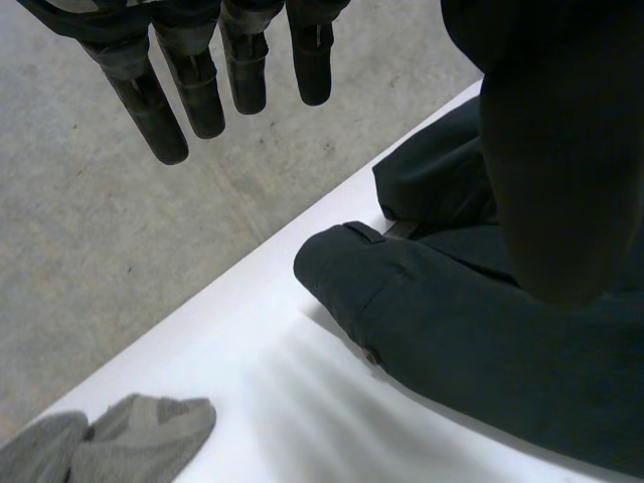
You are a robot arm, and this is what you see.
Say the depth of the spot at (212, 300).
63.3 cm.
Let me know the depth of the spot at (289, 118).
73.9 cm.
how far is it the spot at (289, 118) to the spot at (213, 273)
31.9 cm.
